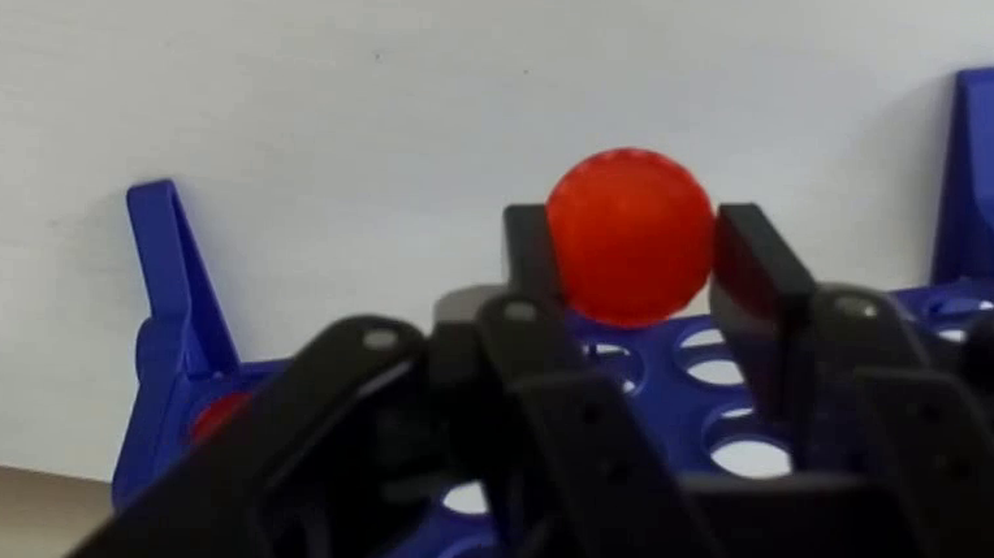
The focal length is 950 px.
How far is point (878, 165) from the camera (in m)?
0.313
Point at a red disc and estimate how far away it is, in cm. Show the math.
Position in the image: (631, 216)
Endpoints: (616, 150), (653, 323)
Apparent size = sqrt((653 - 616)^2 + (323 - 150)^2) = 177 px
True size ≈ 3.2 cm
Distance from the camera = focal length * true size / apparent size = 950 * 3.2 / 177 = 17.2 cm
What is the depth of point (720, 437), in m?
0.246
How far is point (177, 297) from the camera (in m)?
0.305
